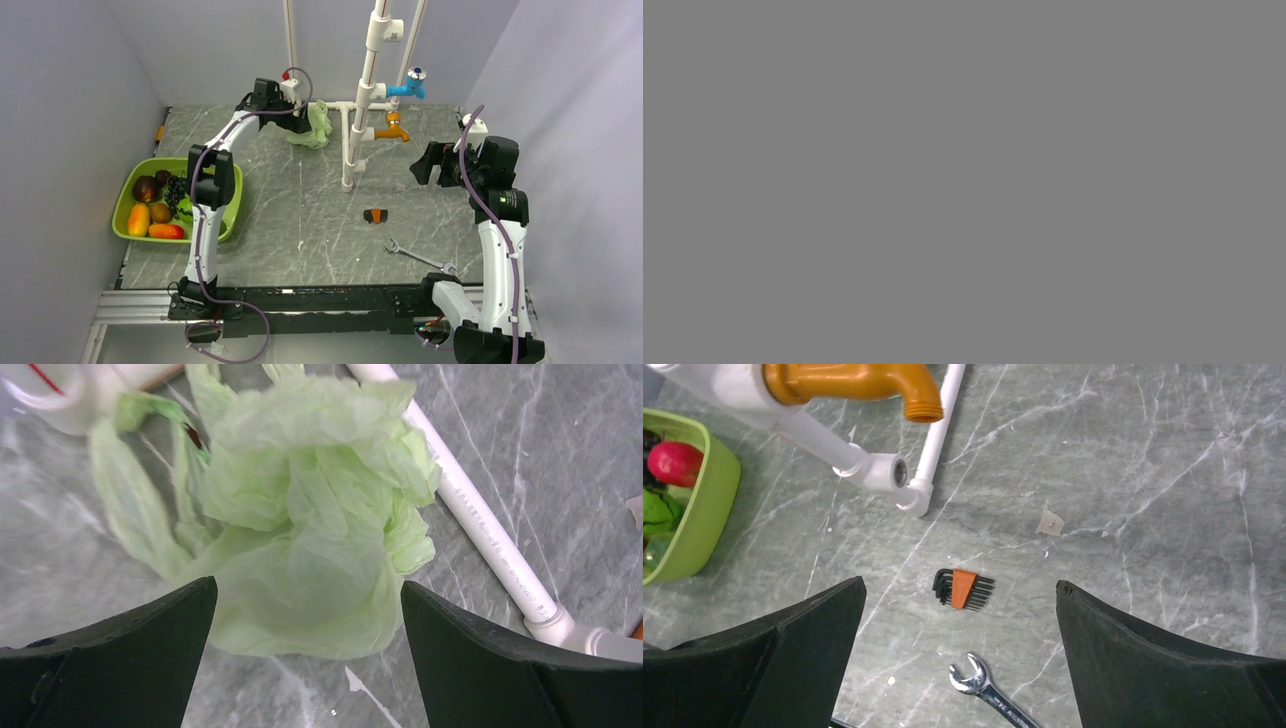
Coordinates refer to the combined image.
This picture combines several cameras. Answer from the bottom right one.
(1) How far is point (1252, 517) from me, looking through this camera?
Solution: 36.8 cm
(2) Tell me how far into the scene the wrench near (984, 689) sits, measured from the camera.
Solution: 40.2 cm
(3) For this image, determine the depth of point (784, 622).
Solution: 9.1 cm
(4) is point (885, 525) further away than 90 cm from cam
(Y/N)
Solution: N
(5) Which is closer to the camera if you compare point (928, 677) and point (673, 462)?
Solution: Point (928, 677)
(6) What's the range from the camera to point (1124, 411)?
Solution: 42.8 cm
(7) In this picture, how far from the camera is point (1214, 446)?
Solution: 39.3 cm
